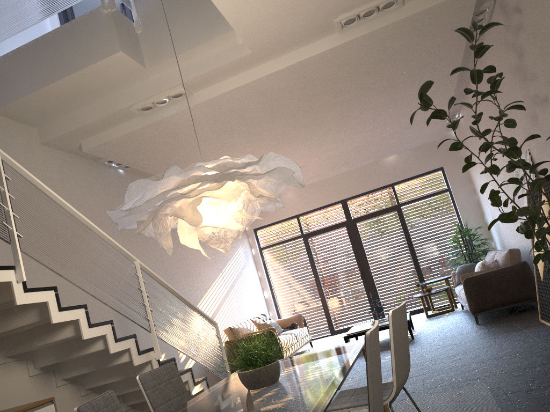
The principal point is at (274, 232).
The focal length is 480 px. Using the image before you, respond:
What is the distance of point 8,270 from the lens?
3306mm

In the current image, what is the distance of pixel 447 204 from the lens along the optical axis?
10379 millimetres

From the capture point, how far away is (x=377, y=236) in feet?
35.3

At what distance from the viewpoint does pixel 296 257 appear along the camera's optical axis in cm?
1126

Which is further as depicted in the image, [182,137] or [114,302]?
[182,137]

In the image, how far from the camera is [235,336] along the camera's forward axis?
7.97m

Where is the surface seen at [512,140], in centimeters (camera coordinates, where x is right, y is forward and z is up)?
(212, 424, 82)

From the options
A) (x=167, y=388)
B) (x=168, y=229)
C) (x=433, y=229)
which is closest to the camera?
(x=168, y=229)

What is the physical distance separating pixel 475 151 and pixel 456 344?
4.32 meters

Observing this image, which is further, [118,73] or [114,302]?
[118,73]

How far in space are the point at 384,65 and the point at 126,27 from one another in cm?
290

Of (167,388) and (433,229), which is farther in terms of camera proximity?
(433,229)

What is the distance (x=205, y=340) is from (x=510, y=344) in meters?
3.39

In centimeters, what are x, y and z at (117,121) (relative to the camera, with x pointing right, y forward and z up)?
(-178, 538, 125)

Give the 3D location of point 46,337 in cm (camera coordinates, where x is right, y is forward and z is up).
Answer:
(-191, 397, -88)

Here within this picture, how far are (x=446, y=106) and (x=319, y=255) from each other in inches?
179

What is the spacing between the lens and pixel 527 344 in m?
4.88

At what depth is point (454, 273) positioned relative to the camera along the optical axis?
8.92 meters

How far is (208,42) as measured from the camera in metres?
4.69

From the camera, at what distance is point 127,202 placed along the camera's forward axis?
2.44 meters

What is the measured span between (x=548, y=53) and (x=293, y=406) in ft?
13.0

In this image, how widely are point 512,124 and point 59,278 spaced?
4882 mm

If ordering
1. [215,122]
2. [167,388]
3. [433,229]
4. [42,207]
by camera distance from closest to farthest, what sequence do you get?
[167,388]
[42,207]
[215,122]
[433,229]
